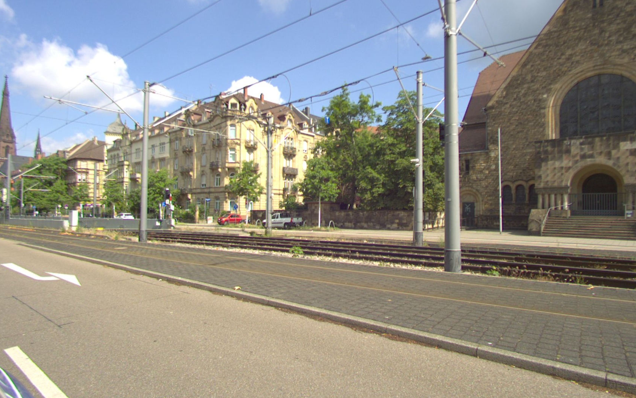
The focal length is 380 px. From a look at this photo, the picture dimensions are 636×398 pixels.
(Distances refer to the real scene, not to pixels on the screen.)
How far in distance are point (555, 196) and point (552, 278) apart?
77.7ft

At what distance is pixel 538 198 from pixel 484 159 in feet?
23.2

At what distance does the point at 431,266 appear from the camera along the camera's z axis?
942 cm

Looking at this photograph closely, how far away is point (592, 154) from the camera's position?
26.3m

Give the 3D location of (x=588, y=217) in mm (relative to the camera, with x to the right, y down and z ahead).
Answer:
(18724, 1245, 26292)

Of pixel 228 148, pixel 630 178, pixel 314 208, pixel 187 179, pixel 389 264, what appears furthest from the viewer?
pixel 187 179

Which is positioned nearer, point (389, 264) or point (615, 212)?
point (389, 264)

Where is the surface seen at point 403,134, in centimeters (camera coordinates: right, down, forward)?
(745, -548, 3318)

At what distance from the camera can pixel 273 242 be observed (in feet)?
62.2

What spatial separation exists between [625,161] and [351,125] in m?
20.3

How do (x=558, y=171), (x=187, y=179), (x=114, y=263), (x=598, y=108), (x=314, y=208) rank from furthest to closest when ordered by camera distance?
1. (x=187, y=179)
2. (x=314, y=208)
3. (x=598, y=108)
4. (x=558, y=171)
5. (x=114, y=263)

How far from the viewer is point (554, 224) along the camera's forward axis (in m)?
26.8

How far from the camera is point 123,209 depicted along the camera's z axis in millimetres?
72739

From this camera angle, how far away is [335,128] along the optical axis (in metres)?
36.2

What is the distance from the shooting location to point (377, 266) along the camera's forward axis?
34.8 feet

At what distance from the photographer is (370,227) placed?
34327 mm

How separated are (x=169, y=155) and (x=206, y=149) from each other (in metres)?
12.2

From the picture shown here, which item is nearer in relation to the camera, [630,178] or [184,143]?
[630,178]

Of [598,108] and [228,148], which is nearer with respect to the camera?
[598,108]

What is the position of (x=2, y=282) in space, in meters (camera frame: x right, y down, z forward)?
(-6.53, 1.67, 7.70)

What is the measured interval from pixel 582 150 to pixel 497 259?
20174 mm

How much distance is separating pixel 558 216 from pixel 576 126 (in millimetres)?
8198

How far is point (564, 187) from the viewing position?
27287 mm
